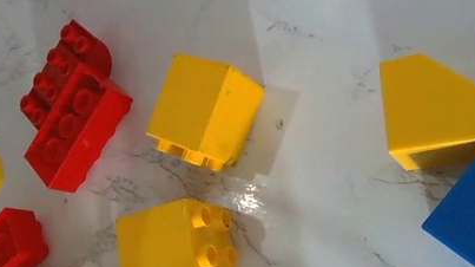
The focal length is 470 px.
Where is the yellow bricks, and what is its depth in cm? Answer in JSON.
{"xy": [175, 241], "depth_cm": 18.7}
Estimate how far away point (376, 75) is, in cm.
18.6
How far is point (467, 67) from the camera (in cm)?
16.8
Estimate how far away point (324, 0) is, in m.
0.20
